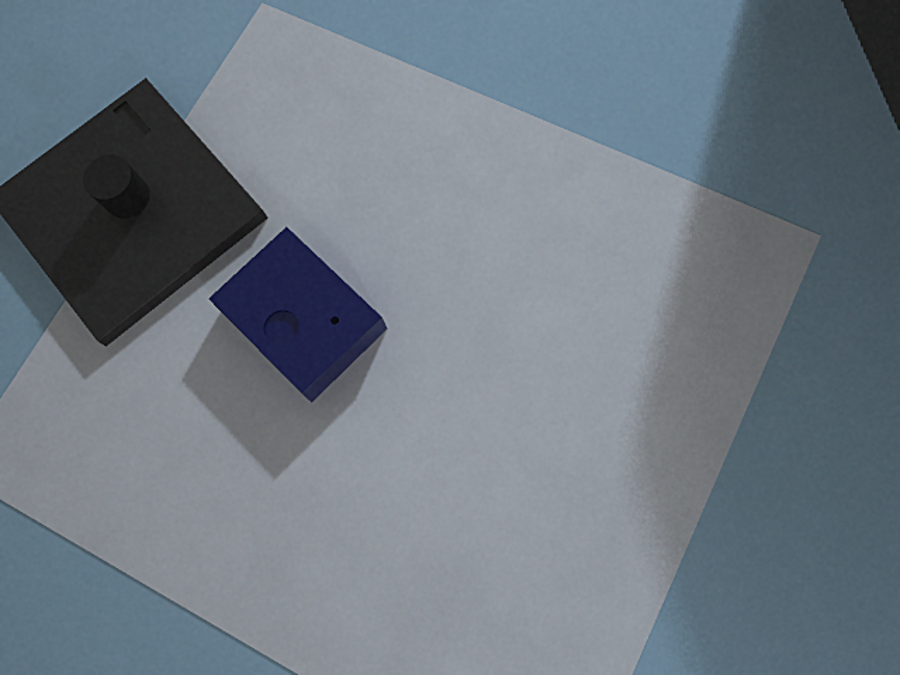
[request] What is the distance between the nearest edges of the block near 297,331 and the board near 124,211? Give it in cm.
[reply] 3cm
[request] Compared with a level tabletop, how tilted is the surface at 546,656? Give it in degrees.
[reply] 0°
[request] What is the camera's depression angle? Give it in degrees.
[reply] 73°
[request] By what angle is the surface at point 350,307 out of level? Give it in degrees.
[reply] 0°
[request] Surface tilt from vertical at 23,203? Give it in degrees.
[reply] 90°
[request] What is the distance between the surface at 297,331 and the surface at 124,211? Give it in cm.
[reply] 16cm
